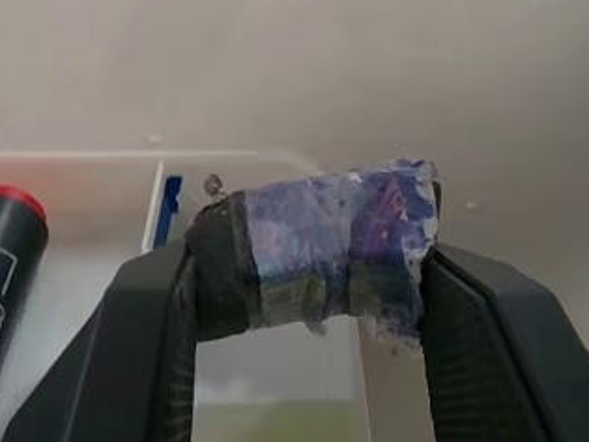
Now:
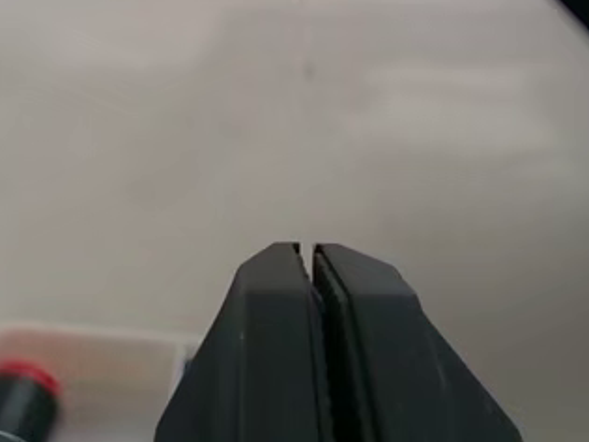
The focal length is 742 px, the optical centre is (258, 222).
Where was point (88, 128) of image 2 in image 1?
out of view
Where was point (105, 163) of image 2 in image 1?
[84, 15]
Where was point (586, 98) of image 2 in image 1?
out of view
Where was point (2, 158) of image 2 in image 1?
out of view
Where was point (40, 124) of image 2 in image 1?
out of view
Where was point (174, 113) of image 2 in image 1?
out of view
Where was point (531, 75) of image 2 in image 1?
out of view
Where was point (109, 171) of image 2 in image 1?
[88, 21]
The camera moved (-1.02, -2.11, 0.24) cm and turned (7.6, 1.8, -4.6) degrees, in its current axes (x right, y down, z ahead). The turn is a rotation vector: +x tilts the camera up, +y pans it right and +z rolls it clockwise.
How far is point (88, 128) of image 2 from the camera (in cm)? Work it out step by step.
In image 1: out of view, so can't triangulate
Depth by eye ≈ 26.5 cm
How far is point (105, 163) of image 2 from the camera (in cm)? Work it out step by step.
In image 1: (84, 15)
Lens distortion: small
Without the rotation = (84, 15) rotated by (-7.6, -1.8, 4.6) degrees = (78, 103)
Parallax in y = 103 - 163 = -60 px
Pixels from centre = 103 - 222 = -119 px
Depth = (focal length · move down - pixels from centre · move ahead) / parallax = (742 · (-2.11) - (-119) · 0.24) / (-60) = (-1565.62 - (-28.56)) / (-60) = -1537.06 / (-60) = 25.6 cm
